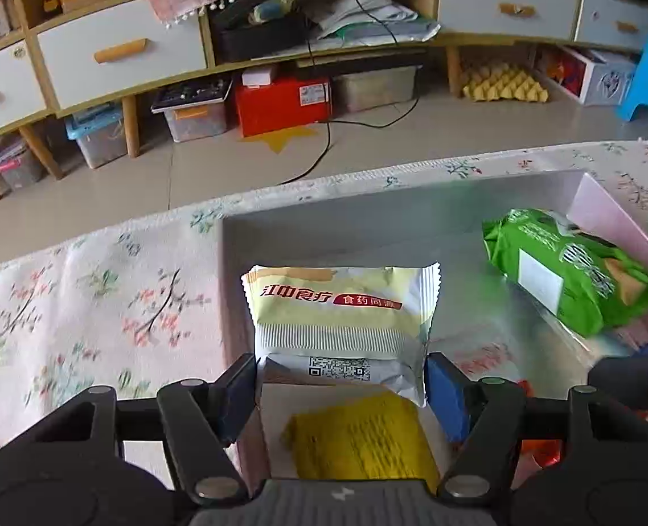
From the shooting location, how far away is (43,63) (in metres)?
0.698

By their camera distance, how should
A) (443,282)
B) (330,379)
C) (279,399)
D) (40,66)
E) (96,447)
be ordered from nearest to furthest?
(96,447), (330,379), (279,399), (443,282), (40,66)

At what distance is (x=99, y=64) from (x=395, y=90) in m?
0.723

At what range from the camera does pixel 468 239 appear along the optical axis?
0.267 meters

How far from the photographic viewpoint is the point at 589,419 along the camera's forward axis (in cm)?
7.3

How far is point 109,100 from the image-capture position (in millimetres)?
824

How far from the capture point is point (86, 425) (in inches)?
3.15

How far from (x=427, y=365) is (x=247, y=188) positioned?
2.514 feet

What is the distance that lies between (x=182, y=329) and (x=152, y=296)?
3.3cm

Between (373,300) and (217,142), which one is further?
(217,142)

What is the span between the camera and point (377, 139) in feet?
3.123

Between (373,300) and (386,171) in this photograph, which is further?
(386,171)

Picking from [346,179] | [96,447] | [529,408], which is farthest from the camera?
[346,179]

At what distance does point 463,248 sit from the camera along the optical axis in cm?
26.3

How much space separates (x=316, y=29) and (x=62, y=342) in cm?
86.8

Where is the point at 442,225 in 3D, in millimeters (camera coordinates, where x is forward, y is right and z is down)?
(260, 74, -24)

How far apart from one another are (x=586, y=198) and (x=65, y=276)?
0.371m

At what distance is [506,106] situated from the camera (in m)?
1.063

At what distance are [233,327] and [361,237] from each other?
0.106 meters

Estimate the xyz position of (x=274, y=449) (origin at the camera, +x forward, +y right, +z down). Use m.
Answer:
(0.175, -0.023, 0.083)

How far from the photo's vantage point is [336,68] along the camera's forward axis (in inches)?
36.50

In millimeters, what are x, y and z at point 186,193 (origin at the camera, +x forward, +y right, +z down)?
(859, -292, -147)

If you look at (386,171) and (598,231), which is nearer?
(598,231)
